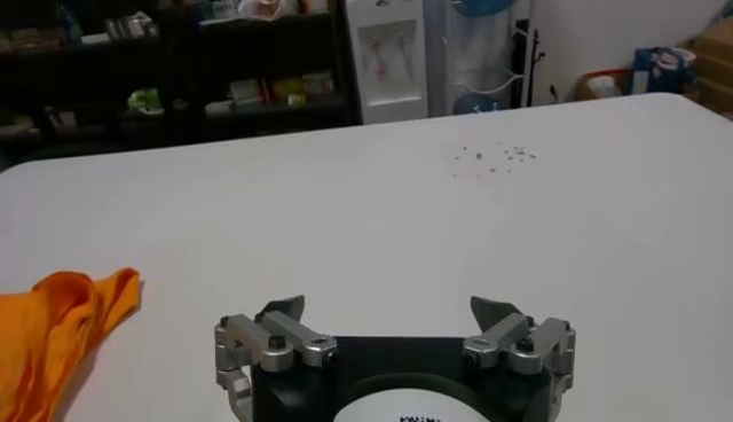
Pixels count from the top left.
> Which is the more distant of the spot at pixel <592, 81> and the spot at pixel <657, 132>?
The spot at pixel <592, 81>.
> Range to the spot at pixel <430, 202>? (in cm)
About 44.6 centimetres.
> Ranking the spot at pixel <251, 248> and the spot at pixel <99, 233> by distance from the camera, which comes out farther?
The spot at pixel <99, 233>.
> What depth does the camera see the spot at pixel <549, 181> at? (in cm)
About 44.8 centimetres.
